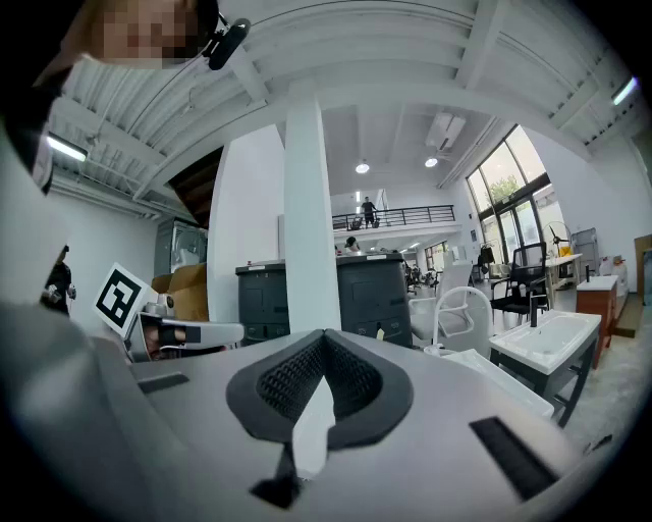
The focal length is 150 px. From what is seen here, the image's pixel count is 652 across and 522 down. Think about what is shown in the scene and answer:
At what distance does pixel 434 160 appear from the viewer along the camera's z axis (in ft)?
13.862

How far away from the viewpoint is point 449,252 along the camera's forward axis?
5.227 metres

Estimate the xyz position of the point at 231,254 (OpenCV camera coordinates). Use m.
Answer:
(-0.839, -0.028, 1.234)

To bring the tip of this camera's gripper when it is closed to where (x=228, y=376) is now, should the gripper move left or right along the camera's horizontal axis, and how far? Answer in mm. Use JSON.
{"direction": "left", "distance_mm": 33}

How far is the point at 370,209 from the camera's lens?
5955 mm

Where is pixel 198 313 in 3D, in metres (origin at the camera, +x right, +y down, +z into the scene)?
(-1.061, 0.462, 1.012)

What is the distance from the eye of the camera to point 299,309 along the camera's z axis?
2.143 ft

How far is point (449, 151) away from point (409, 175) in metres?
1.803

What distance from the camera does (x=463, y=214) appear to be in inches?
175.27

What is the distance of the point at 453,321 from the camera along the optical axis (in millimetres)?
940

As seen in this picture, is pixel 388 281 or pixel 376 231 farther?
pixel 376 231

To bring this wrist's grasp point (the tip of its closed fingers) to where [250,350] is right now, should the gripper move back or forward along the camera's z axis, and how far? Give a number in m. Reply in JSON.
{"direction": "back", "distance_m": 0.032}

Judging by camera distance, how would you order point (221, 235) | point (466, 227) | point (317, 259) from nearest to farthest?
point (317, 259)
point (221, 235)
point (466, 227)

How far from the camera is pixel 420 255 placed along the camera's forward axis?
6565 millimetres

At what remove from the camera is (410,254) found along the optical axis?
270.95 inches

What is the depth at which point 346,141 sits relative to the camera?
429.4cm

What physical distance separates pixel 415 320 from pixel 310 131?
1.597m

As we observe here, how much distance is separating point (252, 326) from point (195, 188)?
2.319 m

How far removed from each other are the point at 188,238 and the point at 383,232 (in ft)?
18.397

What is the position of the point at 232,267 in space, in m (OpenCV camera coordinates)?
(-0.820, 0.088, 1.221)

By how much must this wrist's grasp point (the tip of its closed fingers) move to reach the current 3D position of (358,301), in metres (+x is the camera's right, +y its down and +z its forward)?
(0.195, 0.211, 0.792)

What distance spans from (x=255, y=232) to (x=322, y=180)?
1.193 m

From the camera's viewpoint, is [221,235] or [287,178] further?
[221,235]

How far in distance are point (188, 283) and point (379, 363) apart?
147.3 centimetres

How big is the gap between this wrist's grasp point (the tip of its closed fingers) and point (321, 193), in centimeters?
69.1

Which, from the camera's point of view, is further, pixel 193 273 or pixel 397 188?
pixel 397 188

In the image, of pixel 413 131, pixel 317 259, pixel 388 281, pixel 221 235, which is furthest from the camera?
pixel 413 131
